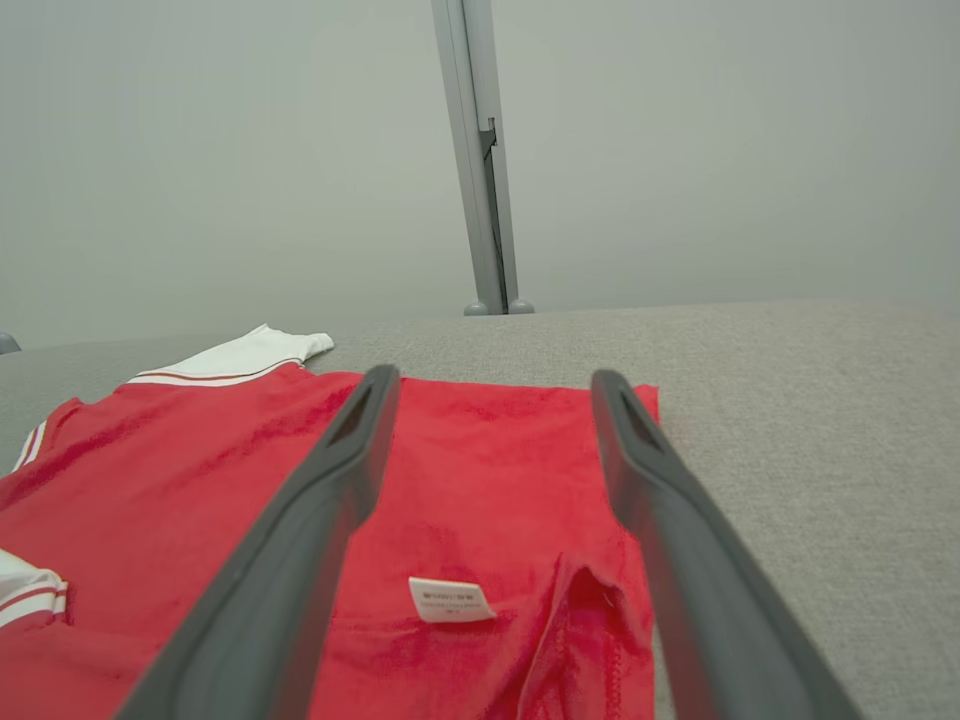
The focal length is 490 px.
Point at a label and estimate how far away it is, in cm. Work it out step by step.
Location: (451, 599)
Opposite edges: (413, 600), (486, 600)
Span in the image = 486 - 413 = 73 px
Actual span ~ 2.6 cm
Distance = focal length * actual span / span in the image = 490 * 2.6 / 73 = 17.5 cm
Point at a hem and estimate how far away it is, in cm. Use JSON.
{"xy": [633, 656], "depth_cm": 16.7}
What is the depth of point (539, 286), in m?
0.727
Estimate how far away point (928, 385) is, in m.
0.297
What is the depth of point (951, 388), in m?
0.292
